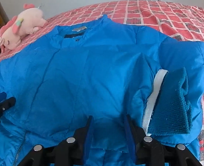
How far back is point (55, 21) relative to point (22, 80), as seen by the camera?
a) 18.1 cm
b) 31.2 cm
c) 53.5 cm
b) 31.2 cm
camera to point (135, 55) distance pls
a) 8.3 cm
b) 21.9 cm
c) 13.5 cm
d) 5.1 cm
c) 13.5 cm
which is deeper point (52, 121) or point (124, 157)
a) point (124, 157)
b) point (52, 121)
b) point (52, 121)
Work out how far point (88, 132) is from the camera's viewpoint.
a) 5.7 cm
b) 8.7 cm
b) 8.7 cm
